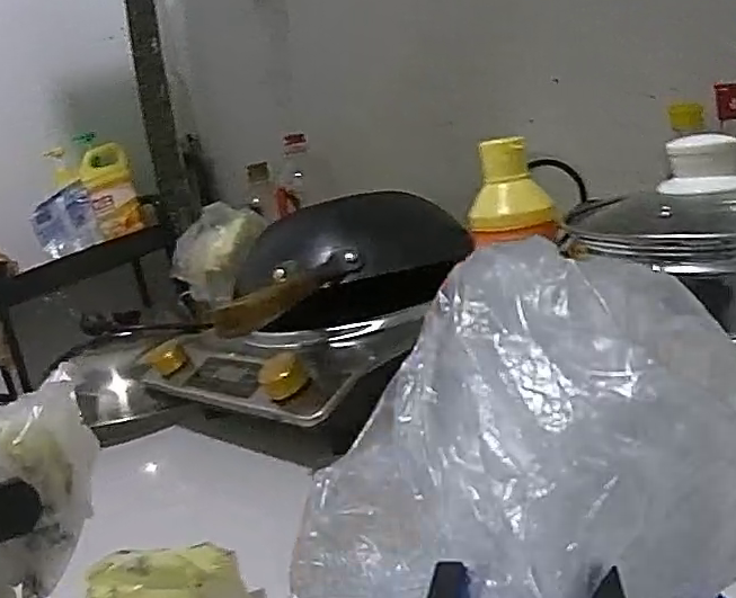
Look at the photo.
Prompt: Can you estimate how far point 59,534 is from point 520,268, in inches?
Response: about 7.4 in

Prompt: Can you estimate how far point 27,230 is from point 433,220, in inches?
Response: about 34.2 in

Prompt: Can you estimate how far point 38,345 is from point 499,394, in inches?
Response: about 52.3 in

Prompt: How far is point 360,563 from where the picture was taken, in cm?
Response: about 13.2 cm

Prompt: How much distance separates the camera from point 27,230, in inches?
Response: about 48.3 in

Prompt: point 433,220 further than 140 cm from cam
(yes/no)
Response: no

